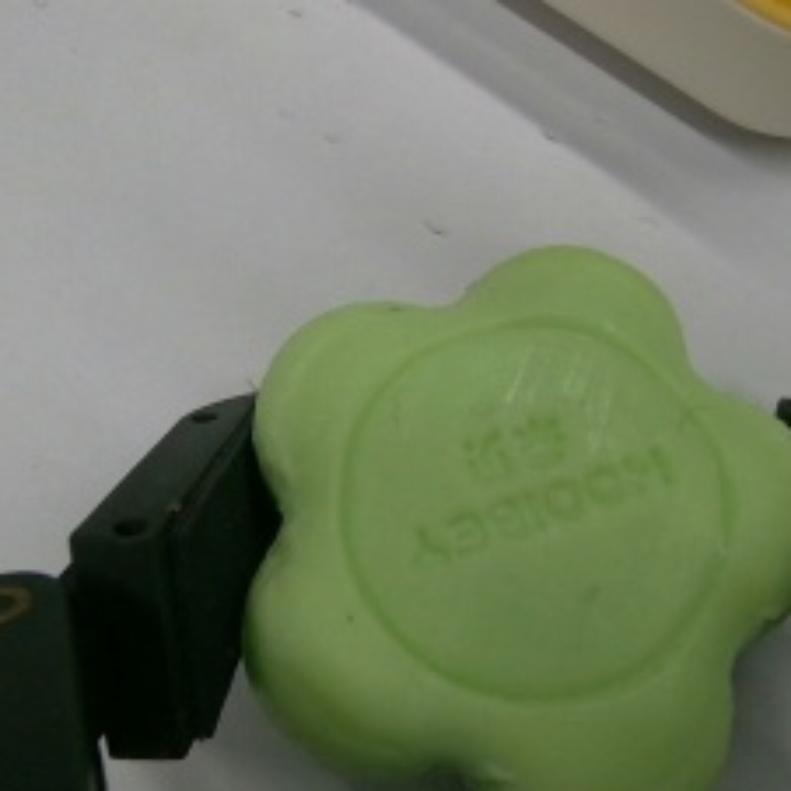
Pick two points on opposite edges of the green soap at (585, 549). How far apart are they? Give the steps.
True span ≈ 5.1 cm
Edges: (256, 436), (779, 616)
Span in pixels = sqrt((779 - 256)^2 + (616 - 436)^2) = 553 px
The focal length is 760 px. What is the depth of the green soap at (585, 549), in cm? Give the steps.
Depth = focal length * true span / span in pixels = 760 * 5.1 / 553 = 7.0 cm
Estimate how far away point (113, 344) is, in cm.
11.8
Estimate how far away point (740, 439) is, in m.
0.069
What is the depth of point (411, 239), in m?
0.125
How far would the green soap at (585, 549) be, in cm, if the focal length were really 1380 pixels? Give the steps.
Depth = focal length * true span / span in pixels = 1380 * 5.1 / 553 = 12.7 cm
